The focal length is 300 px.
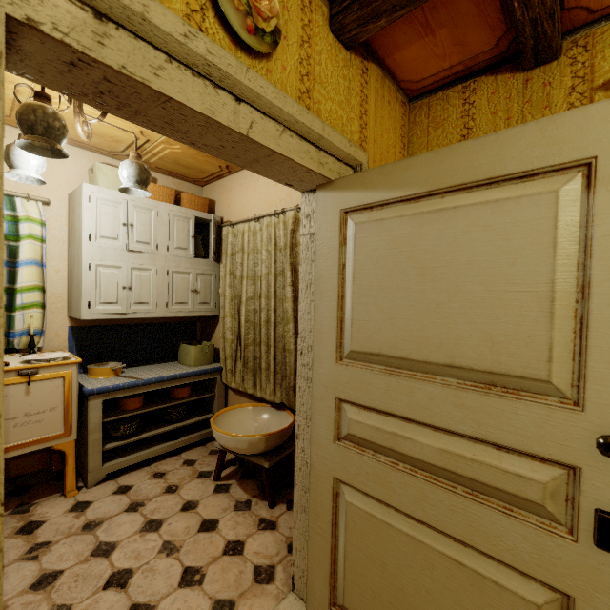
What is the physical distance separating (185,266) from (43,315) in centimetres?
125

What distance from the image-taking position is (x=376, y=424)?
1.25 m

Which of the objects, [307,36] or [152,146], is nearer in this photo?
[307,36]

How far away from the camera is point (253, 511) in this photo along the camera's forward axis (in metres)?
2.25

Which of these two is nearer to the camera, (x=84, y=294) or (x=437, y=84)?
(x=437, y=84)

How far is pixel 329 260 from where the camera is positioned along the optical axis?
1.41 m

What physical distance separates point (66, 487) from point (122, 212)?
2.26m

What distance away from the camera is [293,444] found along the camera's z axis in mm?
2566

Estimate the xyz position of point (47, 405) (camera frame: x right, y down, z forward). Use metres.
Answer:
(-1.89, 0.74, 2.23)

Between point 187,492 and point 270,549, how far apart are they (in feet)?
2.95

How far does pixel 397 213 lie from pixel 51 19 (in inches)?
42.5

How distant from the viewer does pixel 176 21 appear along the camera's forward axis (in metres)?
0.80

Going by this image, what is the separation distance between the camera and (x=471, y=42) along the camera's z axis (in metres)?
1.58

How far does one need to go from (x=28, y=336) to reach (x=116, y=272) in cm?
89

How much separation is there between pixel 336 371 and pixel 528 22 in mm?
1751

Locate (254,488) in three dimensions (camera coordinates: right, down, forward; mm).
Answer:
(-412, 1512, 2514)

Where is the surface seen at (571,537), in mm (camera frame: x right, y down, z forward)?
(750, 653, 858)

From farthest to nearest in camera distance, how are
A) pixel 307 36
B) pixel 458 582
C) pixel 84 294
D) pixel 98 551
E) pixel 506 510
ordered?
pixel 84 294, pixel 98 551, pixel 307 36, pixel 458 582, pixel 506 510

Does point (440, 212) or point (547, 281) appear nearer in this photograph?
point (547, 281)

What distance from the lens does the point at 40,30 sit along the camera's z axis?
630 millimetres

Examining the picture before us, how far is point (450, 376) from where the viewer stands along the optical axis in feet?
3.53

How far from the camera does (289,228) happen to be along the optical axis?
257 cm

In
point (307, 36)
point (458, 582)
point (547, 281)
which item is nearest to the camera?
point (547, 281)
